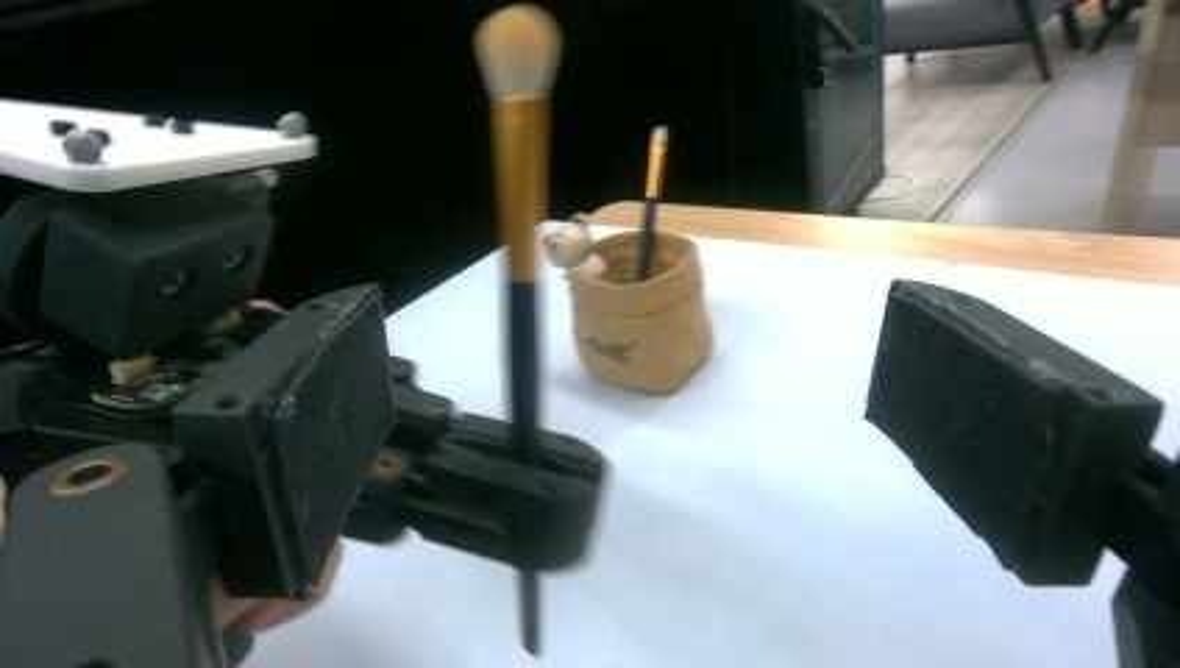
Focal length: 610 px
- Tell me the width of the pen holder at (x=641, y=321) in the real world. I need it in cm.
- 7.5 centimetres
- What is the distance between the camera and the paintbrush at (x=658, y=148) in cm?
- 36.5 centimetres
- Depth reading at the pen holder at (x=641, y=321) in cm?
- 33.1 centimetres
